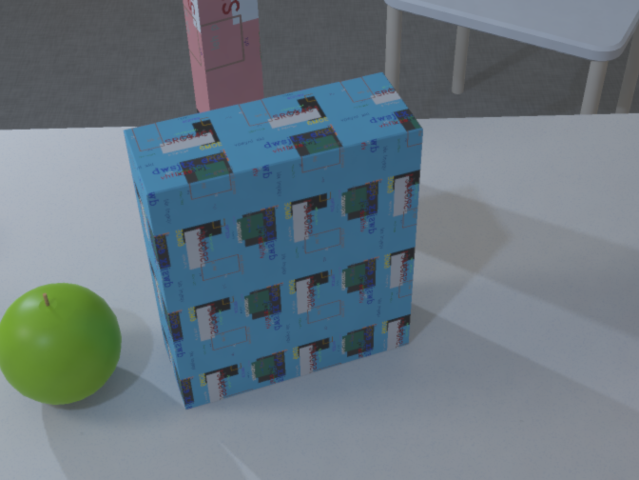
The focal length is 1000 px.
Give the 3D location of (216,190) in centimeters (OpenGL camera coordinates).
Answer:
(-5.9, 2.8, -56.6)

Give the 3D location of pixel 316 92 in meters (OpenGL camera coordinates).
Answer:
(-0.002, 0.091, -0.617)

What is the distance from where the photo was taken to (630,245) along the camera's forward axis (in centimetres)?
79.7

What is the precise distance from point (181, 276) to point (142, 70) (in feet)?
6.254

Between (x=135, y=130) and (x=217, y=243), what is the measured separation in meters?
0.082

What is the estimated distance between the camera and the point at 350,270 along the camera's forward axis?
0.650 meters

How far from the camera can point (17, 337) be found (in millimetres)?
647

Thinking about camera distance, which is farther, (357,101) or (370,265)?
(370,265)

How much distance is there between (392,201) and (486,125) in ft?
1.053

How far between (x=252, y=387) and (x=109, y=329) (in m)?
0.107

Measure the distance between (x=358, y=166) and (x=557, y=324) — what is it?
23.8 centimetres

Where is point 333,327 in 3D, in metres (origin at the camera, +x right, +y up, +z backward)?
(0.009, -0.060, -0.683)

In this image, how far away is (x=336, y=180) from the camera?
593 mm

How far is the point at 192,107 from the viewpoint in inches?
91.02

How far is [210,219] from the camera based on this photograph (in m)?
0.579

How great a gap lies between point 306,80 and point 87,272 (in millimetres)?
1654

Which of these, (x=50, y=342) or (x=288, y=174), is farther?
(x=50, y=342)

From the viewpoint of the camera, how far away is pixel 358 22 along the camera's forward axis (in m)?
2.563

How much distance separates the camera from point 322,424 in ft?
2.223

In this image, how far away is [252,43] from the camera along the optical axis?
804 millimetres
